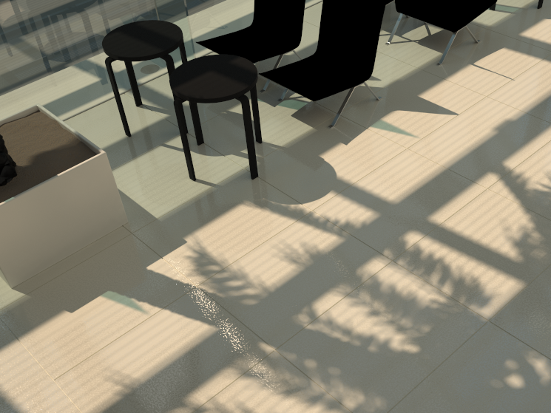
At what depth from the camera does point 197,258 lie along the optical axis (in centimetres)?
475

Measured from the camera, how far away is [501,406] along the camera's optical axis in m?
3.56

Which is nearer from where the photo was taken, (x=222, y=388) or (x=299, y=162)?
(x=222, y=388)

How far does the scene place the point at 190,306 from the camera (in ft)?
14.4

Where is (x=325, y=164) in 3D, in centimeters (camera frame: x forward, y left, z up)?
(554, -42, 34)

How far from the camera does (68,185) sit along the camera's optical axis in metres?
4.63

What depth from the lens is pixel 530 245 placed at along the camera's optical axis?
4.59 meters

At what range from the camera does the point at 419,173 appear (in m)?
5.34

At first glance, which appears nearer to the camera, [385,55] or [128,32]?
[128,32]

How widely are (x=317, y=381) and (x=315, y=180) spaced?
2.02 meters

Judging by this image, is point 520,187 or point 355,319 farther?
point 520,187

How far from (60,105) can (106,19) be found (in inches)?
34.7

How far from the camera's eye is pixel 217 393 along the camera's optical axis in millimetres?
3797

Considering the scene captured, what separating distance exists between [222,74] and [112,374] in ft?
8.11

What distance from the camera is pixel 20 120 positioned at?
5.21 meters

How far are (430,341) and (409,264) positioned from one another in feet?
2.32

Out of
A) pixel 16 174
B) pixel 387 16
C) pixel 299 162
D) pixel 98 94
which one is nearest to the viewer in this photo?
pixel 16 174

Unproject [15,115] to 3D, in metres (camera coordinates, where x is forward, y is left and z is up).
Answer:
(5.23, 2.00, 0.68)

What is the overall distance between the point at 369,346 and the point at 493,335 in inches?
31.4

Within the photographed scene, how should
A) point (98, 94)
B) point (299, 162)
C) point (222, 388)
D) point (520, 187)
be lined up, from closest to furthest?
point (222, 388) < point (520, 187) < point (299, 162) < point (98, 94)

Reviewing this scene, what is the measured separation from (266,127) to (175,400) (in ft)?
9.78

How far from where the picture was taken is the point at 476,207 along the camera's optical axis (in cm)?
496

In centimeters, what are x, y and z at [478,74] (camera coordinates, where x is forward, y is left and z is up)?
(650, -197, 126)
